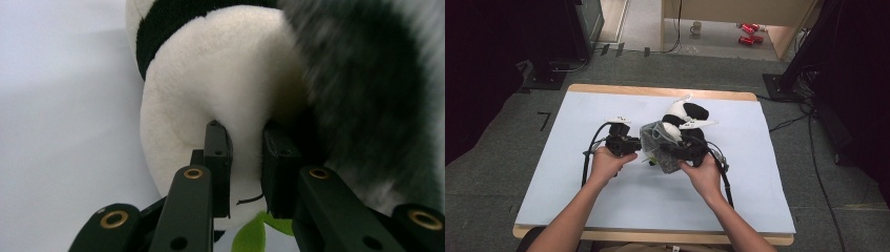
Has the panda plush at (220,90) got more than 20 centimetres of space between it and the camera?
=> No
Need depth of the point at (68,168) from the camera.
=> 15.2 centimetres
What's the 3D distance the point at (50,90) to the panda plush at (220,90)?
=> 15.7 centimetres
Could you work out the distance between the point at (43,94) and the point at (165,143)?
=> 12.2 centimetres
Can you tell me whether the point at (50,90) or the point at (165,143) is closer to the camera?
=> The point at (165,143)
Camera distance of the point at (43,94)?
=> 17.0 centimetres
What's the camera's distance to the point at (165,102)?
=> 10.8 centimetres
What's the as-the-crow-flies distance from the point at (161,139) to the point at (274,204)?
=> 6.6 centimetres
